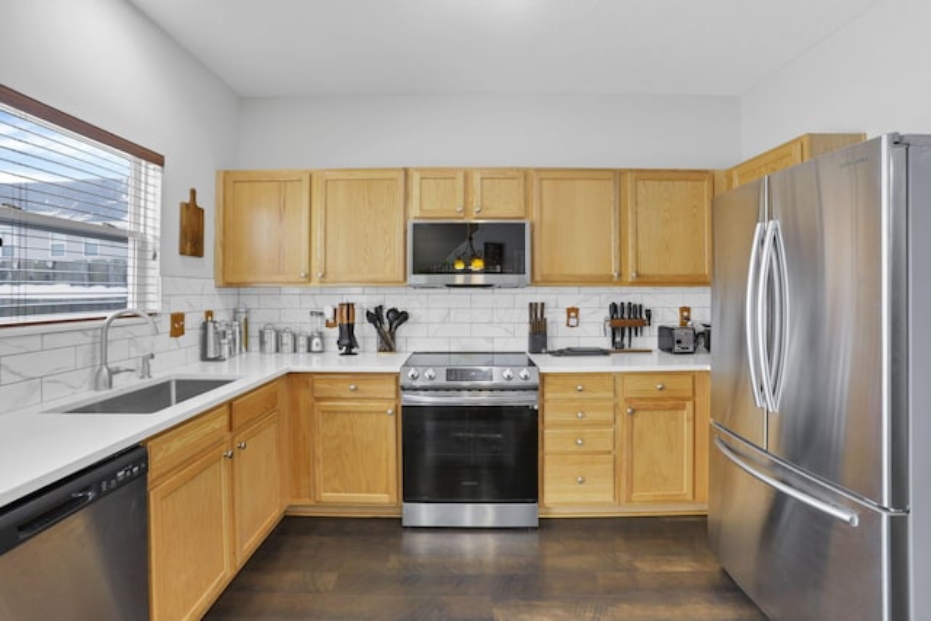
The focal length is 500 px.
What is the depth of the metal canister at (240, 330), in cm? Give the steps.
Edge pixels: (241, 307), (241, 353)
Real span ≈ 30.9 cm
Apparent span = 353 - 307 = 46 px
Distance from the camera = focal length × real span / apparent span = 500 × 30.9 / 46 = 335.9 cm
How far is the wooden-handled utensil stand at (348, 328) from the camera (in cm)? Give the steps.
Edge pixels: (344, 302), (348, 355)
Real span ≈ 34.7 cm
Apparent span = √((348 - 344)² + (355 - 302)²) = 53 px
Distance from the camera = focal length × real span / apparent span = 500 × 34.7 / 53 = 327.4 cm
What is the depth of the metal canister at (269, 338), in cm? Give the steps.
Edge pixels: (267, 323), (268, 353)
Real span ≈ 19.8 cm
Apparent span = √((268 - 267)² + (353 - 323)²) = 30 px
Distance from the camera = focal length × real span / apparent span = 500 × 19.8 / 30 = 330.0 cm
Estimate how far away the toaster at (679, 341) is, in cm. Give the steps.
Edge pixels: (657, 340), (696, 340)
Real span ≈ 25.0 cm
Apparent span = 696 - 657 = 39 px
Distance from the camera = focal length × real span / apparent span = 500 × 25.0 / 39 = 320.5 cm
